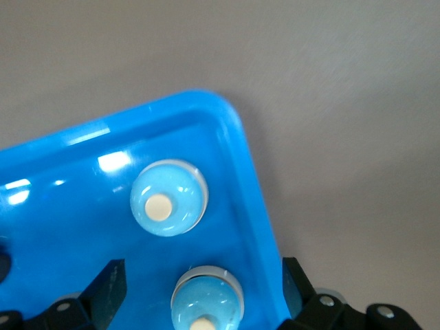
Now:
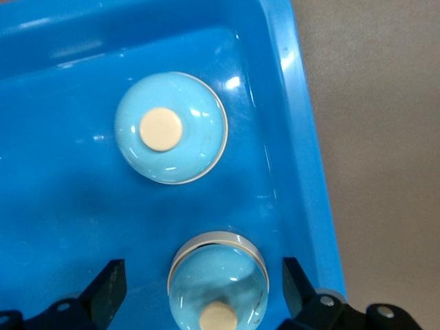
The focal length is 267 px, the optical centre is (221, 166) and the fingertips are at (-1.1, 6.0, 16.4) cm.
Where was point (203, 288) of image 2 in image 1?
[193, 308]
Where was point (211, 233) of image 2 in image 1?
[201, 267]
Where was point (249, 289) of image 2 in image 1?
[225, 309]
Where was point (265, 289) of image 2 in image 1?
[238, 308]
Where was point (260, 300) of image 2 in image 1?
[232, 317]
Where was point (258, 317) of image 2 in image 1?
[232, 329]
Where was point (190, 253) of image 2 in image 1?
[186, 282]
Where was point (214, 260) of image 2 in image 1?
[202, 288]
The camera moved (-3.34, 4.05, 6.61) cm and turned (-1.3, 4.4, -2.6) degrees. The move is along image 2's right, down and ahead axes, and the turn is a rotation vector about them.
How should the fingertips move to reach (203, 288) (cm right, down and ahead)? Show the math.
Same point in image 1: (193, 308)
Lens distortion: small
With the camera's turn undone = (193, 308) rotated by (1.3, -4.4, 2.6) degrees = (166, 300)
Parallax in x = 166 - 203 = -37 px
Pixels from centre = 166 - 221 = -55 px
Depth = (focal length * move right - pixels from centre * move ahead) / parallax = (267 * (-3.34) - (-55) * 6.61) / (-37) = (-891.78 - (-363.55)) / (-37) = -528.23 / (-37) = 14.3 cm
Right of the camera = (x - centre x) * depth / focal length = (203 - 221) * 14.3 / 267 = -1.0 cm
Down from the camera = (y - centre y) * depth / focal length = (288 - 166) * 14.3 / 267 = 6.5 cm
From the fingertips = (right, down, depth) - fingertips = (-1.0, 6.5, 14.3) - (-1.1, 6.0, 16.4) = (0.1, 0.5, -2.1) cm
Between the fingers? yes
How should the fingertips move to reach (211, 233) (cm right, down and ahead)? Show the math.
Same point in image 1: (201, 267)
Lens distortion: small
With the camera's turn undone = (201, 267) rotated by (1.3, -4.4, 2.6) degrees = (176, 260)
Parallax in x = 176 - 211 = -35 px
Pixels from centre = 176 - 221 = -45 px
Depth = (focal length * move right - pixels from centre * move ahead) / parallax = (267 * (-3.34) - (-45) * 6.61) / (-35) = (-891.78 - (-297.45)) / (-35) = -594.33 / (-35) = 17.0 cm
Right of the camera = (x - centre x) * depth / focal length = (211 - 221) * 17.0 / 267 = -0.6 cm
Down from the camera = (y - centre y) * depth / focal length = (233 - 166) * 17.0 / 267 = 4.3 cm
From the fingertips = (right, down, depth) - fingertips = (-0.6, 4.3, 17.0) - (-1.1, 6.0, 16.4) = (0.5, -1.7, 0.6) cm
Between the fingers? maybe
